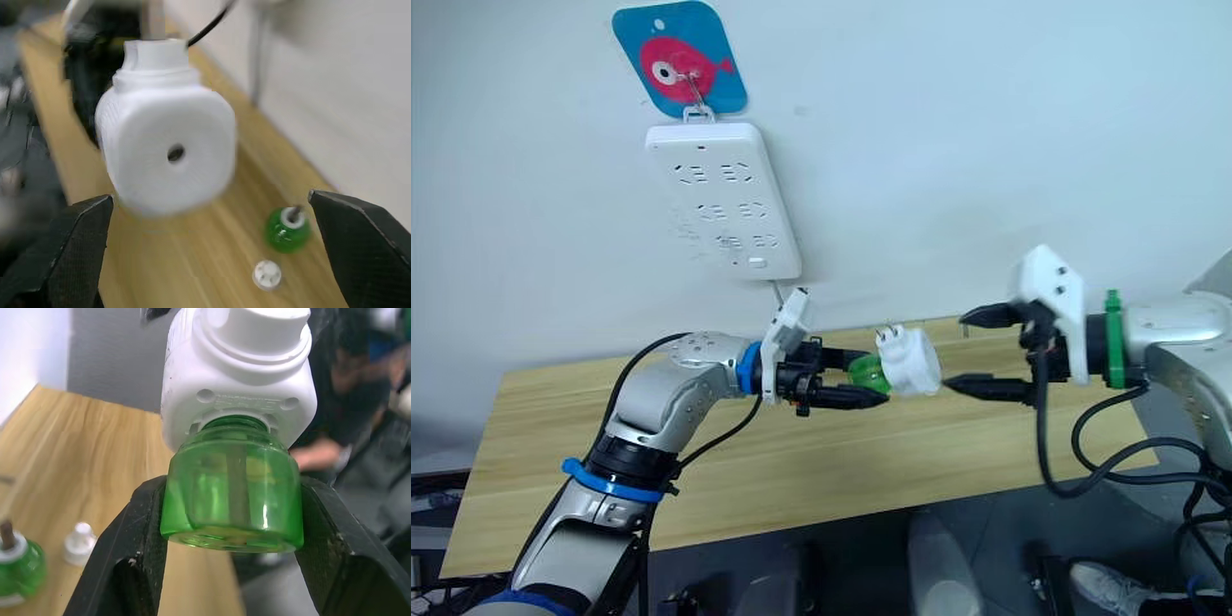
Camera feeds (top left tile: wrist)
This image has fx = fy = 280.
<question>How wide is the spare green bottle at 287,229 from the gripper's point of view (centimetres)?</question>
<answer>Around 4.7cm across.</answer>
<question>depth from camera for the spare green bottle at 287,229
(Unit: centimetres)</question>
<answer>Approximately 28.5cm.</answer>
